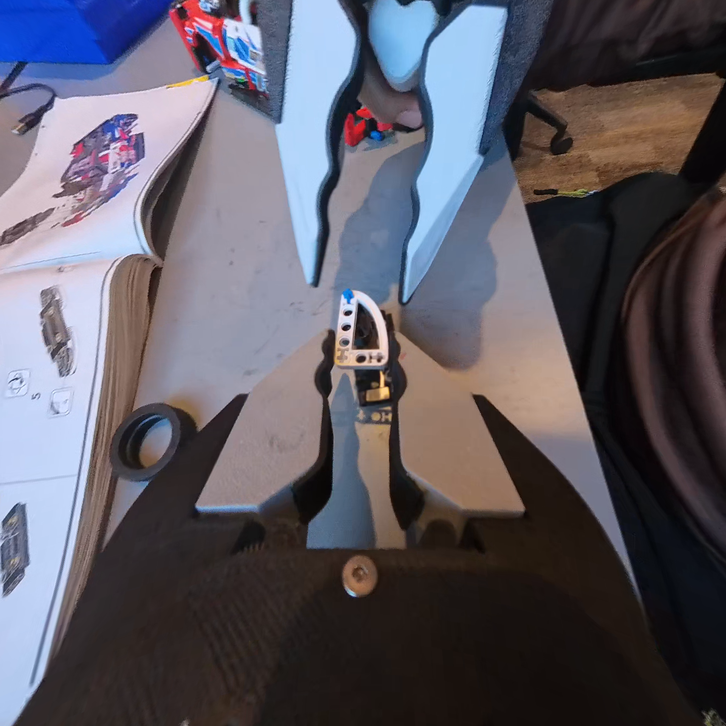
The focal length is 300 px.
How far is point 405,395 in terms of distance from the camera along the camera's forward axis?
3.70 inches

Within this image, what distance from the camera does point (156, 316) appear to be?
0.716 feet

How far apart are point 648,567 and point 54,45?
807mm

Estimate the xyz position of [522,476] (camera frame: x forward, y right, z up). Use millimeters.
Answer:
(70, 37, -26)

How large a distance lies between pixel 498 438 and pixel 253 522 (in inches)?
2.42

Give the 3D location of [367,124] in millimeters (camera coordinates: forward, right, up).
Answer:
(247, 4, 193)

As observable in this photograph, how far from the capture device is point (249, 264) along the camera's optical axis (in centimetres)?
22.4

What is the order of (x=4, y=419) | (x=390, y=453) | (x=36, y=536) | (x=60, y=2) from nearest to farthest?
(x=390, y=453)
(x=36, y=536)
(x=4, y=419)
(x=60, y=2)

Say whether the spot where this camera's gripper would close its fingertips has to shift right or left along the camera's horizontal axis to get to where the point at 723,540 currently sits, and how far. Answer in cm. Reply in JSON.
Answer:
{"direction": "right", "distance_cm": 20.4}

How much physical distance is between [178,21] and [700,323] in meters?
0.51

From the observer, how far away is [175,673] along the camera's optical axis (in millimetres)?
40

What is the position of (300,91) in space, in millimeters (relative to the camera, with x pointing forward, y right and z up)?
(116, -24, 103)

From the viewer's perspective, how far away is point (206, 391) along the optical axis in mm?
189

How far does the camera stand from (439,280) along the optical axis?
196 mm

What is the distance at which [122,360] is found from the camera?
19.0 cm

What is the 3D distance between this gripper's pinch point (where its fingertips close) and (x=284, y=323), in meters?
0.07

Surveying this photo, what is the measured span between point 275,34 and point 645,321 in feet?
0.88

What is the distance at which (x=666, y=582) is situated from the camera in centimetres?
19.7

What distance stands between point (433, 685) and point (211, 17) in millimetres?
460

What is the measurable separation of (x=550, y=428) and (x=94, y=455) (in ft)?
0.79

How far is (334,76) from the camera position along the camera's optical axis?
11.2cm

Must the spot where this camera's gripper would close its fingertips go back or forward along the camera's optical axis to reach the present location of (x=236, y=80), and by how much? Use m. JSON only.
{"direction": "forward", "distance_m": 0.143}

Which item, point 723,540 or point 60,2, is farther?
point 60,2

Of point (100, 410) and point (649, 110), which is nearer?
point (100, 410)

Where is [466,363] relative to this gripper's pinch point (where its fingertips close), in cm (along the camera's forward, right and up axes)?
(2.1, 5.9, -1.5)

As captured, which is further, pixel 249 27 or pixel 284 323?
pixel 249 27

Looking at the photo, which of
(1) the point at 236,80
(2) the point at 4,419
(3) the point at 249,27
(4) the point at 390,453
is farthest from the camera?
(1) the point at 236,80
